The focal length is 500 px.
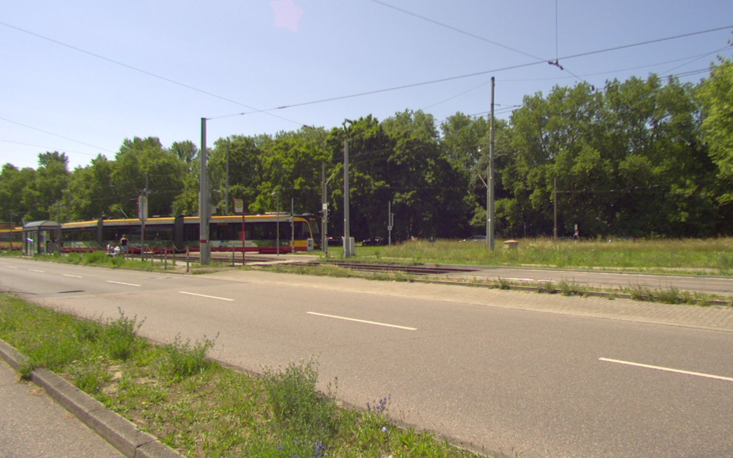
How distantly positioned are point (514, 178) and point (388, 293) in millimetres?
65761

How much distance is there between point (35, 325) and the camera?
27.8 feet

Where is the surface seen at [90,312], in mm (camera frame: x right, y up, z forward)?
(-5754, -1691, 10709)

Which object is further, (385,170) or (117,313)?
(385,170)

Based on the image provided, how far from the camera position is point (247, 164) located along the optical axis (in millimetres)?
73661

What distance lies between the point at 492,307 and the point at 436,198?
48830 millimetres

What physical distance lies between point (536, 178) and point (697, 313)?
2499 inches

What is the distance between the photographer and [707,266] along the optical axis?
19.3 m

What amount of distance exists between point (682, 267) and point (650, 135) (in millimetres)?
59221

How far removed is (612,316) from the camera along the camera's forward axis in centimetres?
954

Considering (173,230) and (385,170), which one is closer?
(173,230)

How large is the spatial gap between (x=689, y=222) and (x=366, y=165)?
4220 centimetres

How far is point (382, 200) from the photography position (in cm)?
5971

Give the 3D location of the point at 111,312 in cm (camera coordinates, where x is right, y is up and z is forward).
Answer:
(-532, -170, 1070)

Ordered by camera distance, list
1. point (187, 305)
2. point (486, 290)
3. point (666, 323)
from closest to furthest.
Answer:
point (666, 323), point (187, 305), point (486, 290)

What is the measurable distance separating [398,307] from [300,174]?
54.9m

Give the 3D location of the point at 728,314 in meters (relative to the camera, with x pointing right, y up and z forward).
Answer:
(6.96, -1.60, 9.19)

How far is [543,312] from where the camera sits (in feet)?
33.2

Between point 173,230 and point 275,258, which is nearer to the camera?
point 275,258

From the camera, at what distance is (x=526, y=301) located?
458 inches

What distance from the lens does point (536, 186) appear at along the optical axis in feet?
231

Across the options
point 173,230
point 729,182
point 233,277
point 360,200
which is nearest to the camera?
point 233,277

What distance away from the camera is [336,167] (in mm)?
64881
